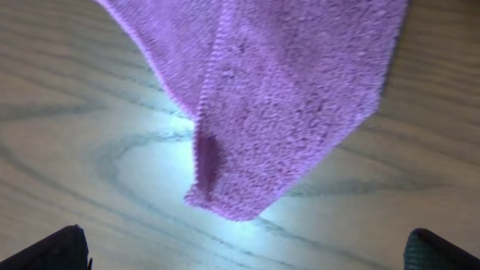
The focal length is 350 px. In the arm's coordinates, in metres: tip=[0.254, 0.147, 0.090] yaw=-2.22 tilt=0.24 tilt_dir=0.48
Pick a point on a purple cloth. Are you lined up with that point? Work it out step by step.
Purple cloth: pixel (258, 12)
Where the gripper would land: (279, 146)
Error right in the picture ≈ -0.012 m
Error up in the picture ≈ 0.061 m
Picture right, in the arm's axes = (cos(yaw), sin(yaw)) = (cos(-2.22), sin(-2.22)) = (-0.605, -0.797)
Picture up, in the arm's axes = (-sin(yaw), cos(yaw)) = (0.797, -0.605)
Move = error right × picture right + error up × picture up = -0.012 × (-0.605, -0.797) + 0.061 × (0.797, -0.605) = (0.056, -0.027) m
New position = tip + move = (0.254, 0.147) + (0.056, -0.027) = (0.310, 0.120) m
Length of the move = √(0.056² + (-0.027)²) = 0.062 m
Lined up (within 0.02 m)? 0.062 ≥ 0.02, so no
